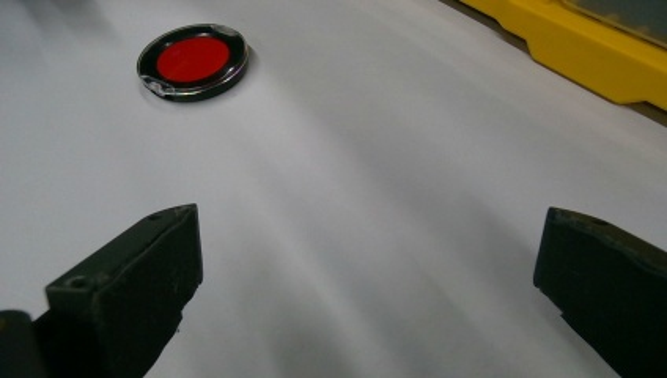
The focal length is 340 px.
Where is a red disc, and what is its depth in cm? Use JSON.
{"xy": [195, 57], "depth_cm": 19.2}
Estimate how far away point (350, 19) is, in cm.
22.3
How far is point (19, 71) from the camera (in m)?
0.21
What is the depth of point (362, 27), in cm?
21.7
